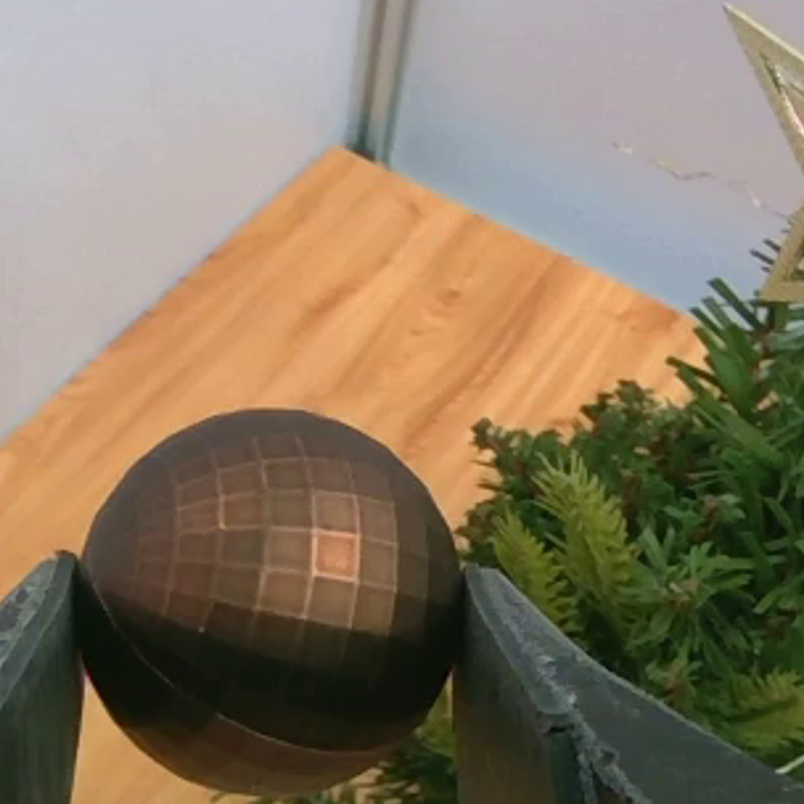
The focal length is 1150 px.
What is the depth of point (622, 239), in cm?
83.0
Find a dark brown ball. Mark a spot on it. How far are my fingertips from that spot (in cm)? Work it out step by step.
Where the fingertips would meet: at (271, 592), depth ≈ 14.9 cm
Dark brown ball: at (273, 617), depth ≈ 12.4 cm
Ahead = object depth - fingertip depth = 12.4 - 14.9 = -2.5 cm
Right of the fingertips ≈ 0.0 cm
Down from the fingertips ≈ 0.0 cm
Total distance = √(ahead² + right² + down²) = √((-2.5)² + 0.0² + 0.0²) = 2.5 cm
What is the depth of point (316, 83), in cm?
80.4
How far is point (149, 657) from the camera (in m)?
0.127
